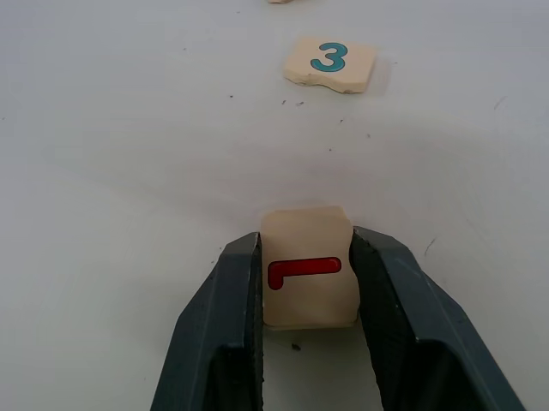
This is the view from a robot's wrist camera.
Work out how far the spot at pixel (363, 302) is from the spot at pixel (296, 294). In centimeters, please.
1.8 centimeters

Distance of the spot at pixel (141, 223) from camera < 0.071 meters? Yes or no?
no

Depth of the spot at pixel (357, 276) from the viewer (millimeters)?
91 millimeters

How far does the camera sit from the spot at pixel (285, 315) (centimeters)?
9.1 centimeters

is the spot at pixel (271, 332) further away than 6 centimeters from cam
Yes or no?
yes

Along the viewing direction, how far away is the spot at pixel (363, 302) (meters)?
0.086 meters

